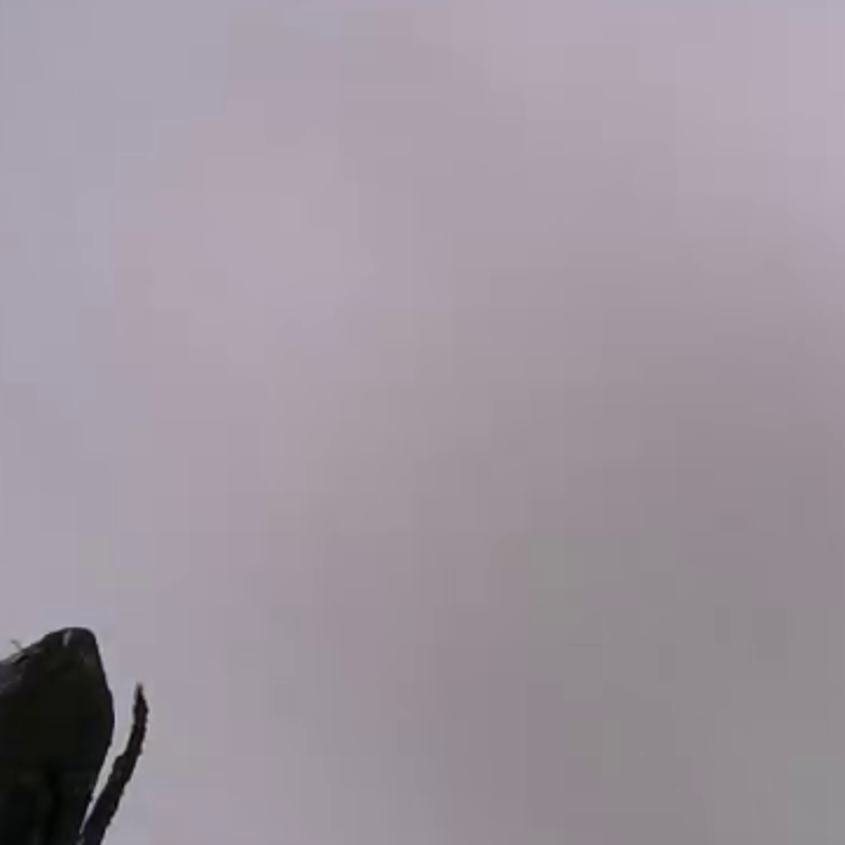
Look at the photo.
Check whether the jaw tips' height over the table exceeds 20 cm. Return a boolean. false
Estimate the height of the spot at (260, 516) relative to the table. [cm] 0.0 cm
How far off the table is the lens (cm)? 24.1 cm
